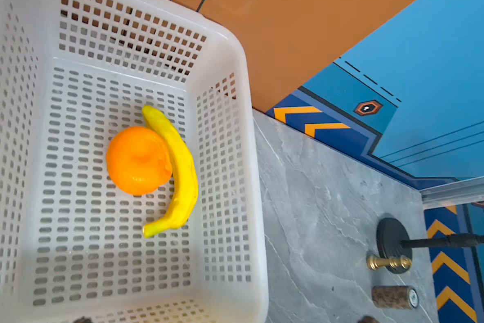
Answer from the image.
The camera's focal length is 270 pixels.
**How wide does the orange measure? (in cm) Answer in JSON.**
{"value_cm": 6.9}

**please estimate depth for the banana
(in cm) Answer in JSON.**
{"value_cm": 35.4}

**Depth estimate for the orange, please. (in cm) Answer in JSON.**
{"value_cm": 30.8}

**From this vantage point, how far off is the white basket? (in cm) Answer in JSON.**
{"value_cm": 34.0}

